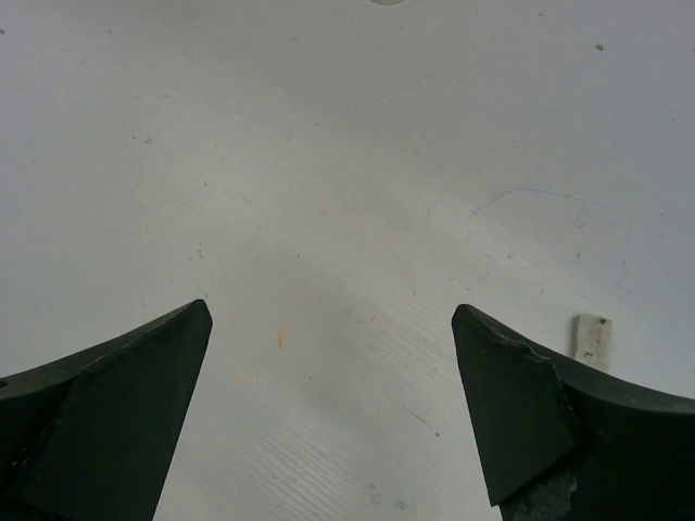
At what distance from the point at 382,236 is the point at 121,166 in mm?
220

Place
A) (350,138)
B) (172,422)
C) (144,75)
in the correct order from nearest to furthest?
(172,422) → (350,138) → (144,75)

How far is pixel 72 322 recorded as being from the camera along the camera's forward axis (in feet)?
1.01

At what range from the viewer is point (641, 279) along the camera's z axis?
0.29 meters

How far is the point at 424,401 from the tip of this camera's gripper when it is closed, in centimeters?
15.7

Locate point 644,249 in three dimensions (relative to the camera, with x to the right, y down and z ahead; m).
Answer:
(0.207, -0.013, 0.294)

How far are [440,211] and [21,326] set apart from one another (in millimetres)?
321

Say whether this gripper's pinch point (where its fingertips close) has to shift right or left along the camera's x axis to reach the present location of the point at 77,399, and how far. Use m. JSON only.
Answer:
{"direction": "left", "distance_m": 0.044}

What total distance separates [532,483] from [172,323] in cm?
9.9

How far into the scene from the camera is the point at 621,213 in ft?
0.99

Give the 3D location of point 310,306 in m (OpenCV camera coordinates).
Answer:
(-0.027, 0.028, 0.300)

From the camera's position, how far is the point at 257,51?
1.194 feet

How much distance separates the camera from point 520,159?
319 millimetres

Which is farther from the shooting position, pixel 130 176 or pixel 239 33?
pixel 239 33

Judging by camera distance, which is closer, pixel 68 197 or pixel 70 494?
pixel 70 494

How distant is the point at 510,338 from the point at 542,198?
23.3cm

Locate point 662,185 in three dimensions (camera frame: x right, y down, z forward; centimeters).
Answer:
(22.9, -6.0, 30.6)

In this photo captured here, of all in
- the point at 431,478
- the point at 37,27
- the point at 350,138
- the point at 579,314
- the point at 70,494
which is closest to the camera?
the point at 70,494

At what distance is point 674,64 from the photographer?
0.33 meters

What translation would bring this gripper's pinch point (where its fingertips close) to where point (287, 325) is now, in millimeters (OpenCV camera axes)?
(-36, 24, 148)

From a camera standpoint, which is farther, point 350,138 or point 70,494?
point 350,138

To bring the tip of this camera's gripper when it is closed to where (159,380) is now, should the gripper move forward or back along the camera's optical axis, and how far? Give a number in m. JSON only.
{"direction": "back", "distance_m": 0.038}

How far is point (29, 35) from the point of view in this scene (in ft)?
1.27

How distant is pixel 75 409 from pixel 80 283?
0.28 metres

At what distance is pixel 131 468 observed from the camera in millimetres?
99

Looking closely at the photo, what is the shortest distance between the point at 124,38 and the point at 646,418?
1.518 feet

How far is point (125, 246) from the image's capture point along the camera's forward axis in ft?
1.06
